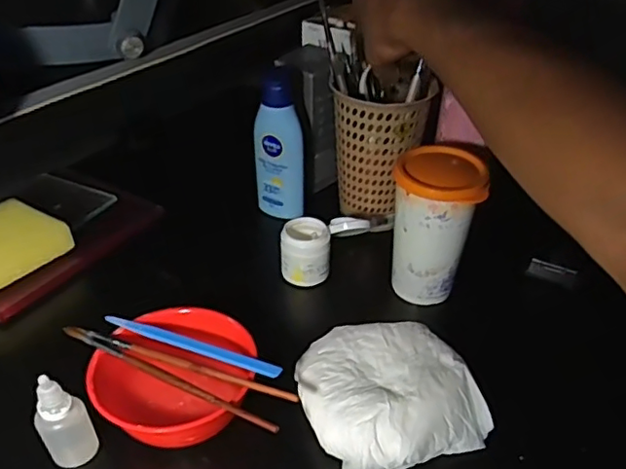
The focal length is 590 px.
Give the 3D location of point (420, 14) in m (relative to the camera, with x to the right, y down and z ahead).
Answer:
(0.073, -0.141, 0.402)

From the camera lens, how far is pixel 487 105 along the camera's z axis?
37.3 cm

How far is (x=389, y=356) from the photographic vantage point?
42.7 cm

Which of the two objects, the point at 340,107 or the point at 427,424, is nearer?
the point at 427,424

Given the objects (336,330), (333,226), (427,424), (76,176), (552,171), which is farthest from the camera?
(76,176)

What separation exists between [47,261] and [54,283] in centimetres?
2.1

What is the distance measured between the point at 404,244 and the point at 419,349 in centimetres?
10.6

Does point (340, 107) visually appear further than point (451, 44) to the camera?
Yes

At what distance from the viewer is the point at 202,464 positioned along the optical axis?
0.39 metres

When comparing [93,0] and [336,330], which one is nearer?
[336,330]

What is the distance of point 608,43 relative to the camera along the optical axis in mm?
768

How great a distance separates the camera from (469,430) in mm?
397

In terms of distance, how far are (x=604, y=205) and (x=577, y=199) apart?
0.063 feet

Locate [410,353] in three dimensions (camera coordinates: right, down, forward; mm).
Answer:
(75, 91, 427)

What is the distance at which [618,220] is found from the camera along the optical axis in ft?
0.99

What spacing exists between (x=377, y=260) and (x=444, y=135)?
14.0 cm

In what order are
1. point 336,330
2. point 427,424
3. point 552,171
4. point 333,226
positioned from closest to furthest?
1. point 552,171
2. point 427,424
3. point 336,330
4. point 333,226

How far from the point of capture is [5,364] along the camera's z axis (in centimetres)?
51.6

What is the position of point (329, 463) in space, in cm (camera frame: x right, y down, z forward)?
(1.3, 16.1, 39.1)

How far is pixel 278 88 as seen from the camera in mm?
562

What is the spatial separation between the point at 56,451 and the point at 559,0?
82.1cm

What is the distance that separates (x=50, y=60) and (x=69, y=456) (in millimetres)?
288

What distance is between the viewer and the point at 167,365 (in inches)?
15.55
